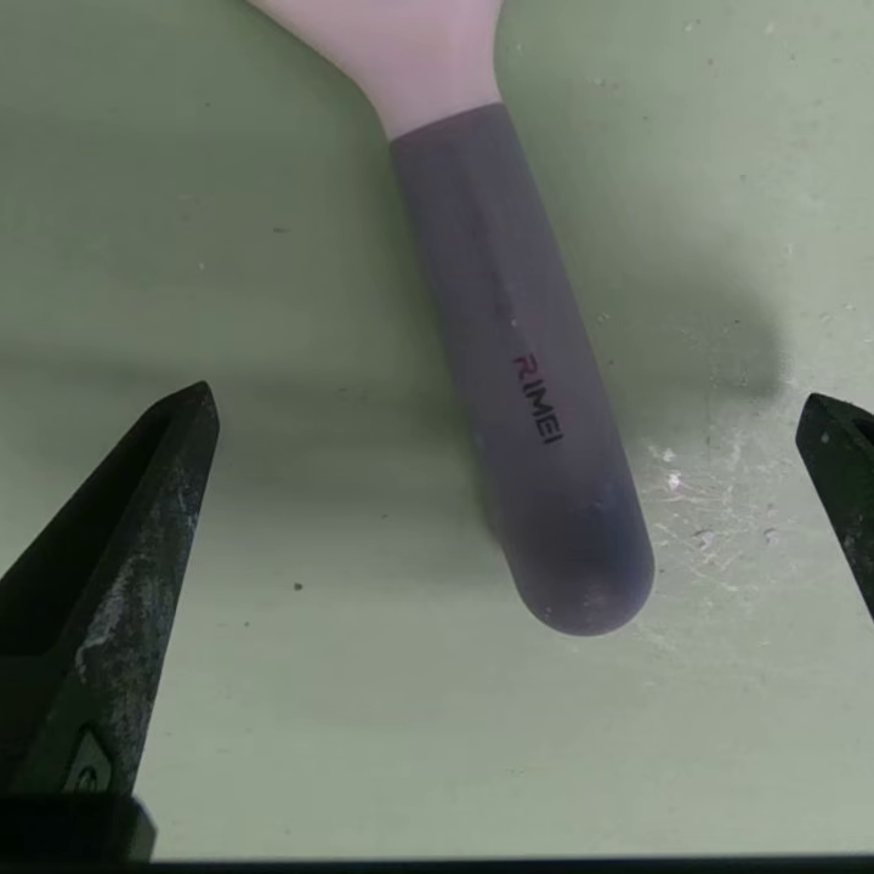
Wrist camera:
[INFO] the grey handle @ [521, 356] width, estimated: 2.1 centimetres
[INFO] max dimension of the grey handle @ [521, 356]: 8.3 centimetres
